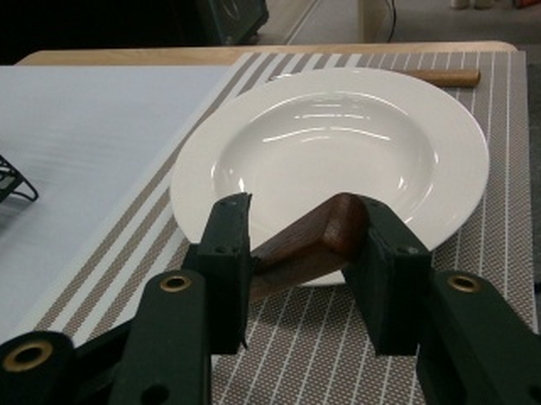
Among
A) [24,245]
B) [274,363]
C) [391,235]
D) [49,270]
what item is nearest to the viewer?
[391,235]

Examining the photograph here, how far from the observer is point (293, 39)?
6.514 feet

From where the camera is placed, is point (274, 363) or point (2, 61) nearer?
point (274, 363)

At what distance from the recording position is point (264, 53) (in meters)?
0.45

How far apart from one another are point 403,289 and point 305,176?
0.21m

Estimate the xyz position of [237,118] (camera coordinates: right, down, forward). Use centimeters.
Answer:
(-2.8, -7.1, 31.0)

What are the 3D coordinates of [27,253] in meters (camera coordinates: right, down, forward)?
(-0.200, 0.042, 0.299)

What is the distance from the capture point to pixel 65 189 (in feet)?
1.14

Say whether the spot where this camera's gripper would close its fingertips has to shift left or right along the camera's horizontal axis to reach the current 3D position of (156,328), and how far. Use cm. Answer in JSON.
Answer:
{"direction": "left", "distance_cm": 2.6}

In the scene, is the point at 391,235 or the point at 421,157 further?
the point at 421,157

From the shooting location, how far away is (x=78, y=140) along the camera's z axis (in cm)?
40.2

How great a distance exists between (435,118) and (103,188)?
11.17 inches

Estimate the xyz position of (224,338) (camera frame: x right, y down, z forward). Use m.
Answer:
(-0.010, 0.029, 0.079)

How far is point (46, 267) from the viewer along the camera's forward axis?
0.933 feet

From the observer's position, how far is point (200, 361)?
0.172 ft

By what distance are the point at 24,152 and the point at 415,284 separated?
46.2 centimetres

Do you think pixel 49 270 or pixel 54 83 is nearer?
pixel 49 270

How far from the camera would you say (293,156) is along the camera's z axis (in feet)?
0.98

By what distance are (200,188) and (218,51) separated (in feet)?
1.11

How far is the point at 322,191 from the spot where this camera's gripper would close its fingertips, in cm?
16.1

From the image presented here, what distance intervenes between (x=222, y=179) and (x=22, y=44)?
4.627 feet

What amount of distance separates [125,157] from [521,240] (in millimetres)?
333

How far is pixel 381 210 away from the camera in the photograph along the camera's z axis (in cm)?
9.4

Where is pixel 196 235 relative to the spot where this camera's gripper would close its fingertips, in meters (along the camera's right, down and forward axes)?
(-0.053, 0.014, 0.115)

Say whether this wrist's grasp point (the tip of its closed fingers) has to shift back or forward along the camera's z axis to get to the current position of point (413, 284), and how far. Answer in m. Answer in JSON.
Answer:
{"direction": "back", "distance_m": 0.038}

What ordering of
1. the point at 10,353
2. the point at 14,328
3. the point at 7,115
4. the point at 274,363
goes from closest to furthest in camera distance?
the point at 10,353
the point at 274,363
the point at 14,328
the point at 7,115

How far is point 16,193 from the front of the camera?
34.7cm
